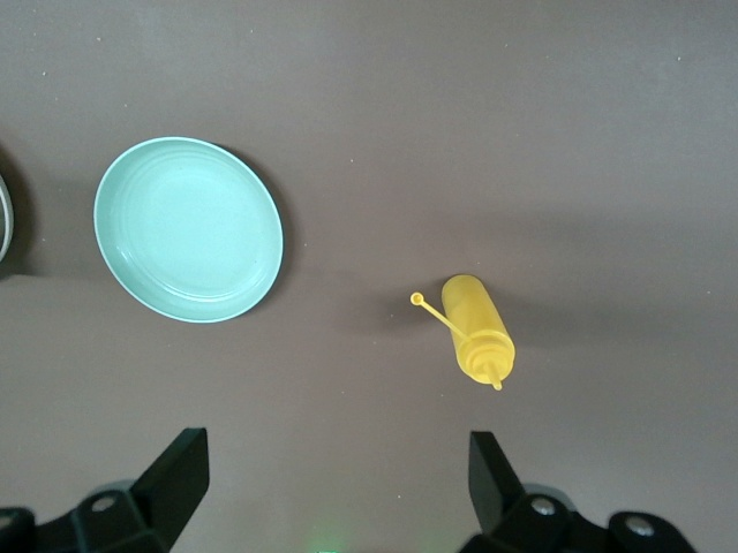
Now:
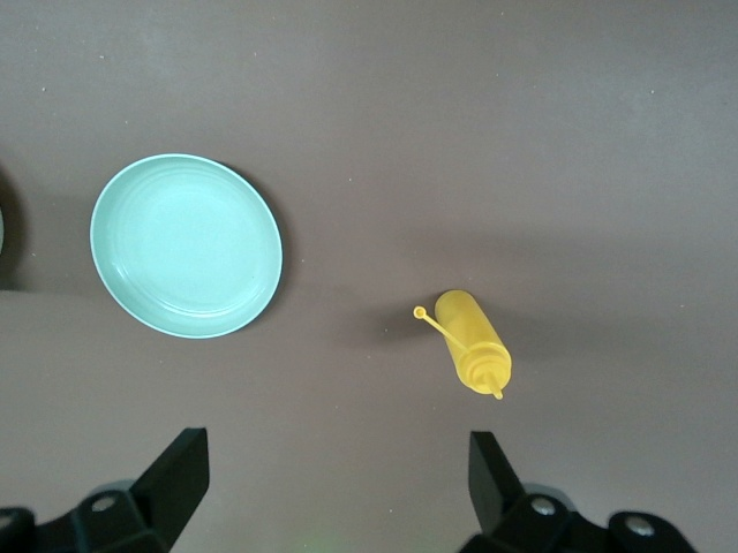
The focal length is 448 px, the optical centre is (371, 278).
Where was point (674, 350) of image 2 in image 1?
[698, 339]
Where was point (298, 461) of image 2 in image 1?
[305, 445]
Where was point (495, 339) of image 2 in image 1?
[498, 326]
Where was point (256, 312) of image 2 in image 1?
[259, 297]
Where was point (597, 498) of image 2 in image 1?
[613, 490]
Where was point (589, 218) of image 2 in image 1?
[606, 198]
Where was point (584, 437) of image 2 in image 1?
[599, 428]
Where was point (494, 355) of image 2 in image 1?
[495, 343]
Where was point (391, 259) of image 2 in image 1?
[395, 243]
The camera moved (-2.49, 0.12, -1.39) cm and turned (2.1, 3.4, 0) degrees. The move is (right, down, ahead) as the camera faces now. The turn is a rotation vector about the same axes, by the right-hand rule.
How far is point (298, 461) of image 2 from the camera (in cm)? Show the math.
Match in image 1: (305, 445)
Lens distortion: small
Without the rotation = (305, 445) rotated by (-2.1, -3.4, 0) degrees = (276, 466)
Disparity in x = 276 - 298 = -22 px
Pixels from centre = 276 - 371 = -95 px
Depth = (focal length · move right - pixels from centre · move ahead) / disparity = (448 · (-2.49) - (-95) · (-1.39)) / (-22) = (-1115.52 - 132.05) / (-22) = -1247.57 / (-22) = 56.7 cm
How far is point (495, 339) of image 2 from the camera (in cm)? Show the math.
Match in image 1: (498, 326)
Lens distortion: small
Without the rotation = (498, 326) rotated by (-2.1, -3.4, 0) degrees = (470, 342)
Disparity in x = 470 - 495 = -25 px
Pixels from centre = 470 - 371 = 99 px
Depth = (focal length · move right - pixels from centre · move ahead) / disparity = (448 · (-2.49) - 99 · (-1.39)) / (-25) = (-1115.52 - (-137.61)) / (-25) = -977.91 / (-25) = 39.1 cm
